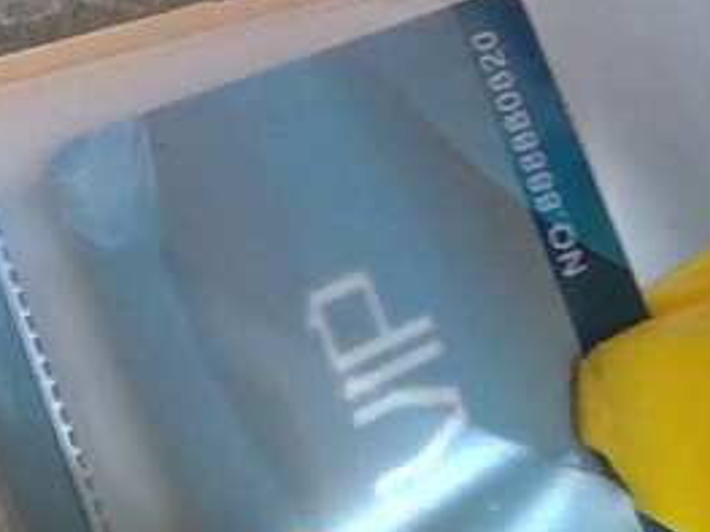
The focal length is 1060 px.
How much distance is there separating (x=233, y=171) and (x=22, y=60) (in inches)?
1.08

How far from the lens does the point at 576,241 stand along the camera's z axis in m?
0.114

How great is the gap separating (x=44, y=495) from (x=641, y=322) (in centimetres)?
6.4

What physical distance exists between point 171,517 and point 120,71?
0.135 feet

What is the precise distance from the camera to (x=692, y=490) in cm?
10.8

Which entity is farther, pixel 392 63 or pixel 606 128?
pixel 606 128

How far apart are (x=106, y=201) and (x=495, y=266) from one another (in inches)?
1.59

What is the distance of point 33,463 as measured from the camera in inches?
3.59

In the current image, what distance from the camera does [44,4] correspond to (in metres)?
0.111

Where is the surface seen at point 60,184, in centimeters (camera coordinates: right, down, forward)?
(-2.6, -0.7, 9.3)

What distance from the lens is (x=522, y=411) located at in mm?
111

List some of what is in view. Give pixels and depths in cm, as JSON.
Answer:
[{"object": "blue credit card", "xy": [317, 263], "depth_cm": 10.1}]

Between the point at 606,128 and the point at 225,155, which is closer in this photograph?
the point at 225,155

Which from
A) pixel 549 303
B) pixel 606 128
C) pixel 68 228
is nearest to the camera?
pixel 68 228

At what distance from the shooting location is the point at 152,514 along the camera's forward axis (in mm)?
94

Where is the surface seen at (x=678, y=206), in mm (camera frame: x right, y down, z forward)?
(42, -8, 142)

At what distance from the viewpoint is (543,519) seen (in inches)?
4.37

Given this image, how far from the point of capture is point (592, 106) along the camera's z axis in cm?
13.7
